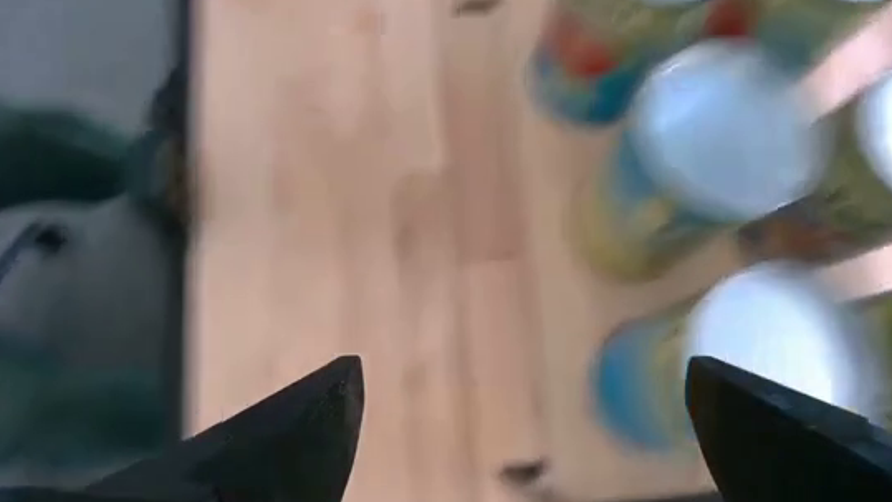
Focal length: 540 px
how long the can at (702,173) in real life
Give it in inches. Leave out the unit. 4.3
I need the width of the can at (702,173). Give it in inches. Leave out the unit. 2.2
